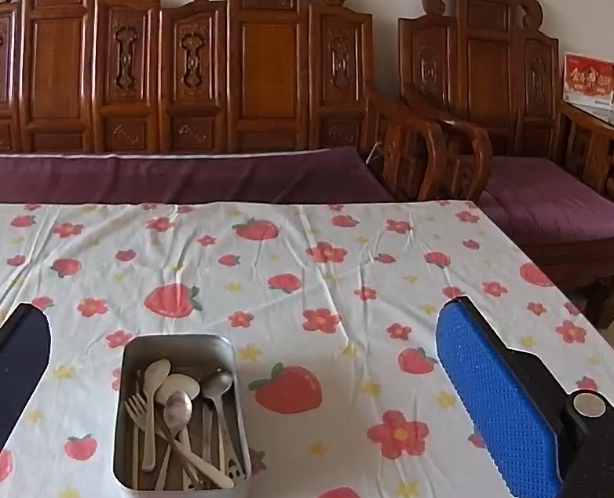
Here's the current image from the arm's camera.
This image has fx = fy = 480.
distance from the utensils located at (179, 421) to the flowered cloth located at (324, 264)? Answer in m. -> 0.39 m
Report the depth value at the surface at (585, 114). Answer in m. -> 1.56 m
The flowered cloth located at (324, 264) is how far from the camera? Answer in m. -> 0.79 m
